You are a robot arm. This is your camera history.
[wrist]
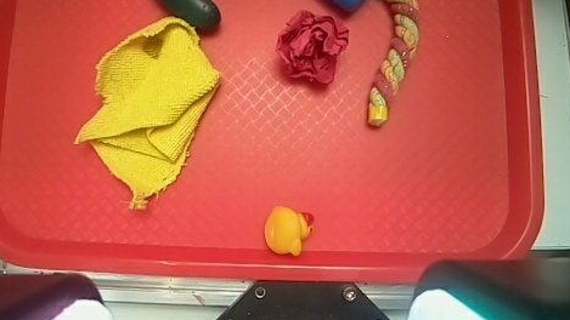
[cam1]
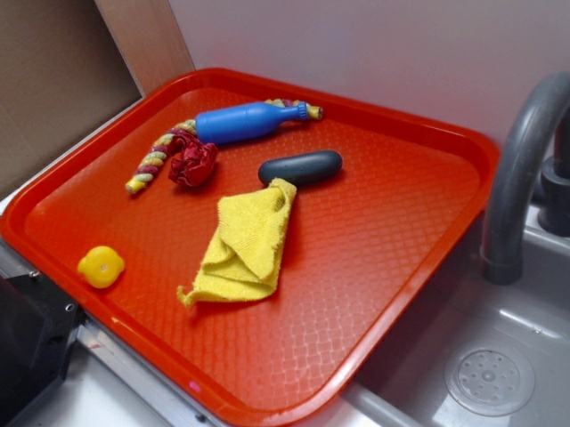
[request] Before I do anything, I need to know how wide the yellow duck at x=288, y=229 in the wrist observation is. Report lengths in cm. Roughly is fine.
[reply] 3cm
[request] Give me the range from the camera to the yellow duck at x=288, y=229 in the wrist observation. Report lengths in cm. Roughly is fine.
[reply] 27cm
